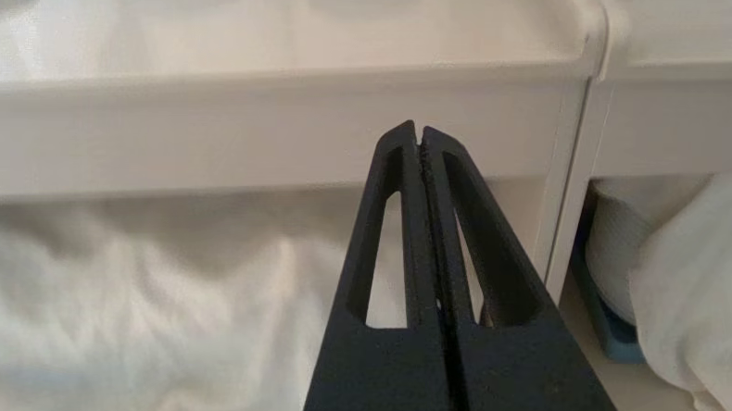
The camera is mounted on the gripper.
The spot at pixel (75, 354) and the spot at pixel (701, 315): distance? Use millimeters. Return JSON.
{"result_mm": 750}
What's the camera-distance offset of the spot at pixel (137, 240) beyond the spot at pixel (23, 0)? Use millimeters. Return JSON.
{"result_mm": 173}
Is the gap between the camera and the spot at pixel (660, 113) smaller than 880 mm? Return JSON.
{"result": true}
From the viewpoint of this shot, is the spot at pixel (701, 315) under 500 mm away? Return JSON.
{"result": false}
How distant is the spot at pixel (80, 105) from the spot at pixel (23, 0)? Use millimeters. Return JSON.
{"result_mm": 181}
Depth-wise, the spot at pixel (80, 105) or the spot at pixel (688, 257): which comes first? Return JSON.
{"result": "spot at pixel (80, 105)"}
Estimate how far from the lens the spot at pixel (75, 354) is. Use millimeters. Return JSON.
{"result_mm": 731}
